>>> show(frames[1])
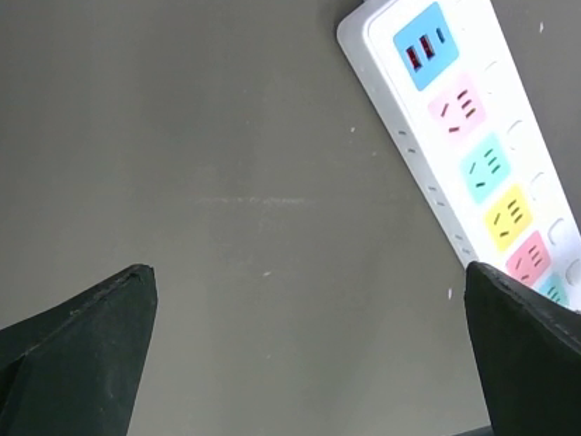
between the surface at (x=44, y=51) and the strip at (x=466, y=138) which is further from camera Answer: The strip at (x=466, y=138)
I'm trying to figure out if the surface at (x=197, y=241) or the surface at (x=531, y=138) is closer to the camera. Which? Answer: The surface at (x=197, y=241)
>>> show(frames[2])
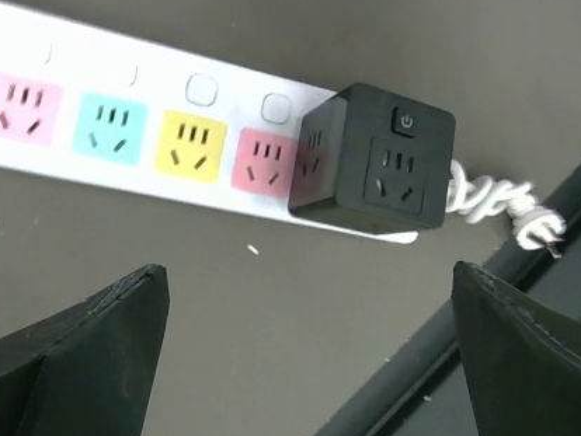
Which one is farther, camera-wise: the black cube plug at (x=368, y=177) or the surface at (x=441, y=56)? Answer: The surface at (x=441, y=56)
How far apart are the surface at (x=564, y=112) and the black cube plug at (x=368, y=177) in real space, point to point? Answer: Around 0.221 meters
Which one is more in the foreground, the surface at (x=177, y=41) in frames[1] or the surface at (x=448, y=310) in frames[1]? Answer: The surface at (x=177, y=41) in frames[1]
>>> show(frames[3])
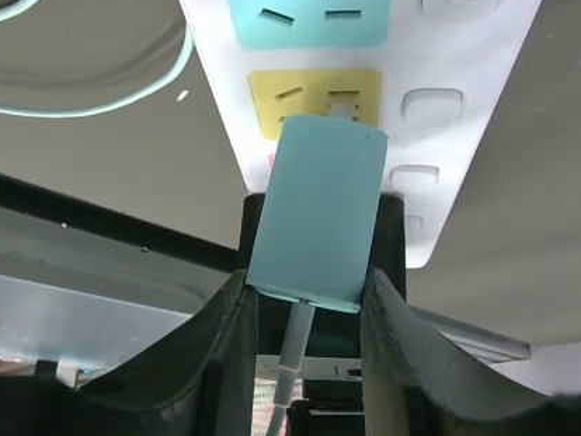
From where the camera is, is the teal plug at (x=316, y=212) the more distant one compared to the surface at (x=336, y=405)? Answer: No
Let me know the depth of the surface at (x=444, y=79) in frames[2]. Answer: Around 0.363 meters
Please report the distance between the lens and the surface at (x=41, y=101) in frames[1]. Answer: Around 0.233 meters
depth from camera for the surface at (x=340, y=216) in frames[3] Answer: Around 0.128 meters
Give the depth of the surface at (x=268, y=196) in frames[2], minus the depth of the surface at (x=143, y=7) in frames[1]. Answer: 0.065 meters
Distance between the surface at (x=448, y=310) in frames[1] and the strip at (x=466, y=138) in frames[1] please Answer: Around 0.131 meters
